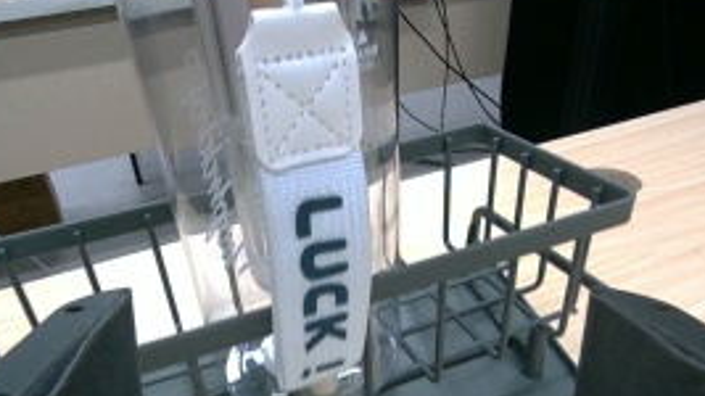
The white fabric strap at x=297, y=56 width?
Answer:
Roughly 2.4 centimeters.
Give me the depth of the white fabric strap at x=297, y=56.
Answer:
Roughly 11.7 centimeters.
